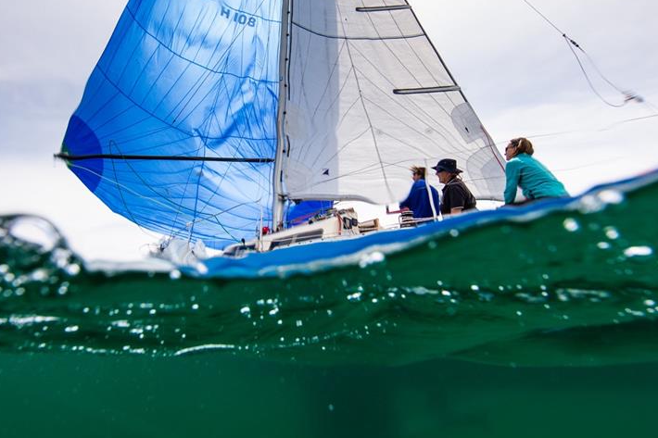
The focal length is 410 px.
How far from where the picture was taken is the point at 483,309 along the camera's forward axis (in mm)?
2824

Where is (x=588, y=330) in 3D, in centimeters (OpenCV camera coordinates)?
(184, 79, 296)

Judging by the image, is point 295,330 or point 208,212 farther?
point 208,212

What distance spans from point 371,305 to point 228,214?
8120 mm

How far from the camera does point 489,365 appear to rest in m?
3.20

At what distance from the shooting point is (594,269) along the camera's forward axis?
245 cm

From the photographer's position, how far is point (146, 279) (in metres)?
2.37

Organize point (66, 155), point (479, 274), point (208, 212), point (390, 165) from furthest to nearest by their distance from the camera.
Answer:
point (208, 212)
point (66, 155)
point (390, 165)
point (479, 274)

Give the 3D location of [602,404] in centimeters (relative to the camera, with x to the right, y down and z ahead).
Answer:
(185, 125, 281)

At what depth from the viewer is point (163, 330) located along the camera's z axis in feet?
9.88

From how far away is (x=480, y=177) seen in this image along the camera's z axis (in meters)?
7.09

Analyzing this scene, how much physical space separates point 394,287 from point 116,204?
831 cm

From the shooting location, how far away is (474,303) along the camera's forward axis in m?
2.76

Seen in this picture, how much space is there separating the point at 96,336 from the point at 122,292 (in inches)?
34.0

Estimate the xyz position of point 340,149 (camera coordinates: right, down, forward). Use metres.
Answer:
(0.19, -1.16, 6.89)

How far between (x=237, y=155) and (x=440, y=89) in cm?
449

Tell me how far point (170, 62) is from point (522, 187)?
24.6 feet

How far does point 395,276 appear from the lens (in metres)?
2.49

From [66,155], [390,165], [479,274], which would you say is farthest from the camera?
[66,155]

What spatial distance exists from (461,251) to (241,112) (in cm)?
780

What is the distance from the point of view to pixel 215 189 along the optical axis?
9.34m

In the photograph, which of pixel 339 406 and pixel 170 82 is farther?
pixel 170 82

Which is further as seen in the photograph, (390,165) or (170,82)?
(170,82)
